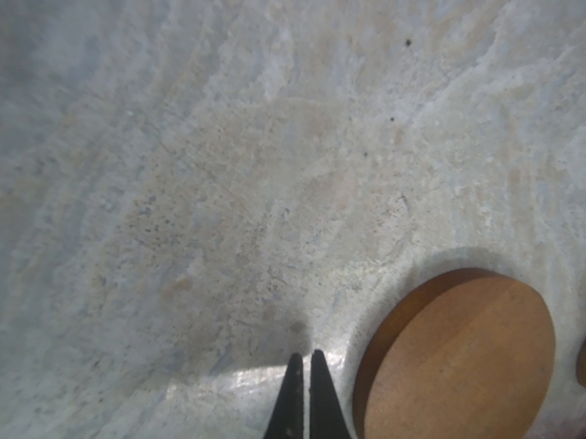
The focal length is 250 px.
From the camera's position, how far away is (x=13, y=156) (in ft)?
0.238

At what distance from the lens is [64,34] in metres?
0.071

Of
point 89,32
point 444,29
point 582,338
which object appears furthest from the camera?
point 582,338

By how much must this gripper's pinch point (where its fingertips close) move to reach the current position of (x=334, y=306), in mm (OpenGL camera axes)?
(14, 19, -8)

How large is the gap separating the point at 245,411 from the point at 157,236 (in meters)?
0.072

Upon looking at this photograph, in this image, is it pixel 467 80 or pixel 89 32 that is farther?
pixel 467 80

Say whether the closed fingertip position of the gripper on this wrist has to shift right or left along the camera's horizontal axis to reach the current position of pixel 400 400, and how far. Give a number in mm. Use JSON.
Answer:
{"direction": "right", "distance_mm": 42}

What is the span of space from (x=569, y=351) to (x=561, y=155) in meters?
0.111

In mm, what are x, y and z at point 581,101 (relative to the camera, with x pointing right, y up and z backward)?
(138, 53, -114)

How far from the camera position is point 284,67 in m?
0.084

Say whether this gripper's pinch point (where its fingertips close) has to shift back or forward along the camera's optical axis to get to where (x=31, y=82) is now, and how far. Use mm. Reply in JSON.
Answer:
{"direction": "back", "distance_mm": 22}

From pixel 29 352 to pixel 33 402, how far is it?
17 millimetres

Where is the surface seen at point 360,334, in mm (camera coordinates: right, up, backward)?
(30, -47, -105)

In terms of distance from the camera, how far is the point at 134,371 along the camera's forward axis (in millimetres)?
87

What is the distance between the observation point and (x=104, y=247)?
80 millimetres

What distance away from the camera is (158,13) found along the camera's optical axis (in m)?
0.075

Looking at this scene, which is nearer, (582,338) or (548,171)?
(548,171)

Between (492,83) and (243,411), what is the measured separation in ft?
0.534

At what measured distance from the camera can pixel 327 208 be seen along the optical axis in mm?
94

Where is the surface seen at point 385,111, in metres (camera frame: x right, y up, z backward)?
(0.036, 0.039, -0.094)

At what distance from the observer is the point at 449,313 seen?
3.93 inches

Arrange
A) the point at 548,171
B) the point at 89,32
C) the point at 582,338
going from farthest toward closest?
the point at 582,338 → the point at 548,171 → the point at 89,32

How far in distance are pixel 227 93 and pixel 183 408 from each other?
107mm

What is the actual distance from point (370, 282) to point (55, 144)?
0.114 m

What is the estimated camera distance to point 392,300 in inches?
4.20

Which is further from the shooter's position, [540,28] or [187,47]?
[540,28]

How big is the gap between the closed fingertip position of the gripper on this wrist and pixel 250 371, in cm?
2.0
